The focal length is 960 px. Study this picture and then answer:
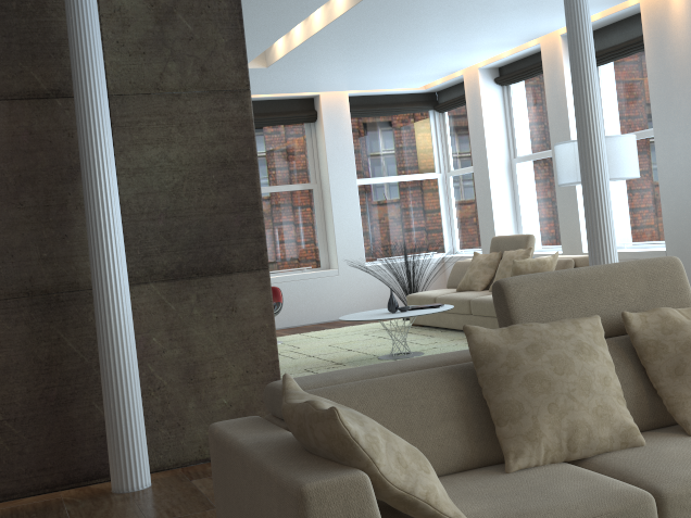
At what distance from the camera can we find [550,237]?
37.1 feet

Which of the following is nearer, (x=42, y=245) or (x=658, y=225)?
(x=42, y=245)

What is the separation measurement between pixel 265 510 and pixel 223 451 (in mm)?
456

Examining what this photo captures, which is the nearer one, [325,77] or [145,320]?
[145,320]

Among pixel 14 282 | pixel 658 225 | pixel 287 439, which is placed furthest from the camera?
pixel 658 225

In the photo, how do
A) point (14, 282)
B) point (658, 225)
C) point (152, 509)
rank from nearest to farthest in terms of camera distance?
point (152, 509) → point (14, 282) → point (658, 225)

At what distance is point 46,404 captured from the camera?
4.99 m

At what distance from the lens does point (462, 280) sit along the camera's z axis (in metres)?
10.4

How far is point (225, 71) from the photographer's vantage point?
533 centimetres

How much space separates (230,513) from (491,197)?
9262 mm

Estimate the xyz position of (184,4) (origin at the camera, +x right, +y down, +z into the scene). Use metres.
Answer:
(-0.88, -1.39, 5.25)

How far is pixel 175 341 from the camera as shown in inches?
205

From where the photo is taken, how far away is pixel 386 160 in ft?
44.0

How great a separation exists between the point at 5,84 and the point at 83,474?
203 centimetres

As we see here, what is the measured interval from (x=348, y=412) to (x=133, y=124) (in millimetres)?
3097

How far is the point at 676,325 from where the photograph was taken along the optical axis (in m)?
3.30

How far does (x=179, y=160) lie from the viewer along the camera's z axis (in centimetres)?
524

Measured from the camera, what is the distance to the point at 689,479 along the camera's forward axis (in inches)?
105

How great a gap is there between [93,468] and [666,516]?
3301 mm

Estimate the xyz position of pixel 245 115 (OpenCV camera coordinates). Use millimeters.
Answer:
(-557, -798, 5365)

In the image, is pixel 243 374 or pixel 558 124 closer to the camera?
pixel 243 374

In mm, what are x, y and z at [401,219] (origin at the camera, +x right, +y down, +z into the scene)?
(784, -548, 13427)

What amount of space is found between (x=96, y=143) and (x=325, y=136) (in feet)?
26.4
